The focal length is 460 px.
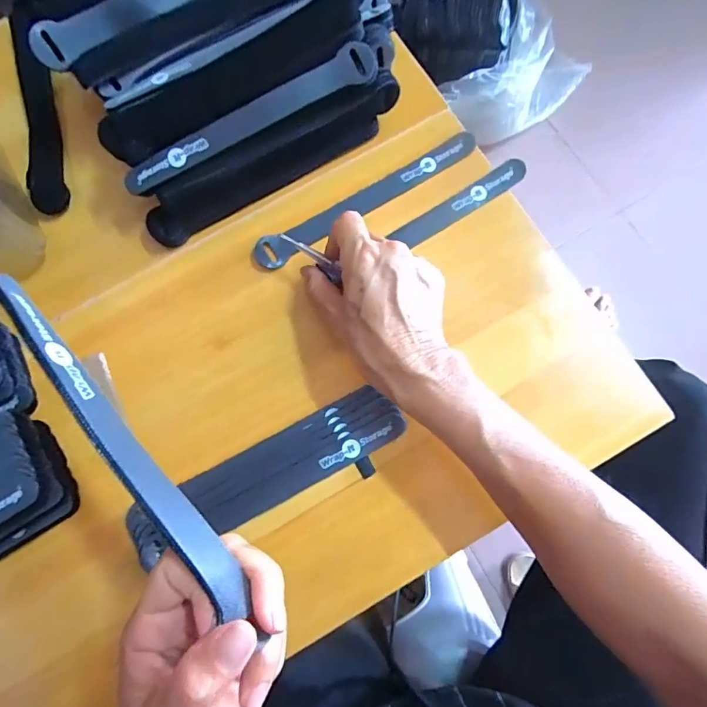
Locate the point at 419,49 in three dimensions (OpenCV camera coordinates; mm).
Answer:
(115, -528, 794)

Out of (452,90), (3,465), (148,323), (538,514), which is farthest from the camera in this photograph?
(452,90)

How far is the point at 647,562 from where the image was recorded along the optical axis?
0.225 metres

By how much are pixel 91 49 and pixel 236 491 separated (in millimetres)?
322

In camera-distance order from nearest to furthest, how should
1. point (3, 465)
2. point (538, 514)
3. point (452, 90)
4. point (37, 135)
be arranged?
1. point (538, 514)
2. point (3, 465)
3. point (37, 135)
4. point (452, 90)

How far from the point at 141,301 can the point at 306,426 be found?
0.544 feet

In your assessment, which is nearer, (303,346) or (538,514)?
(538,514)

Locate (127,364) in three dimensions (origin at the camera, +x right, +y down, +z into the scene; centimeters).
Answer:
(-17.3, 0.8, 35.0)

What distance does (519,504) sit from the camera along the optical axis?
0.831 feet

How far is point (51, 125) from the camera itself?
400 millimetres

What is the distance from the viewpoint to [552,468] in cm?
25.0

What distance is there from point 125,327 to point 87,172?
0.483 feet

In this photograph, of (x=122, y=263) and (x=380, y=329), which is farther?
(x=122, y=263)

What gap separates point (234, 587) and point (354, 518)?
0.129 m

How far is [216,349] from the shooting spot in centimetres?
35.0

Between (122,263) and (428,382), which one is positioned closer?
(428,382)

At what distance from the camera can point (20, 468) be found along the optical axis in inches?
11.23

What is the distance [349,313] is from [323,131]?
0.174m

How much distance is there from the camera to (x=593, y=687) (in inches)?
15.14

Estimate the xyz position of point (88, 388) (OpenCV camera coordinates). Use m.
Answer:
(-0.121, 0.016, 0.209)

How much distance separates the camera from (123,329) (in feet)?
1.168

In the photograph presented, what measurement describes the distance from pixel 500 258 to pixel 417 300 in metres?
0.549

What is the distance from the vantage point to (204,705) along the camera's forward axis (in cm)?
18.0
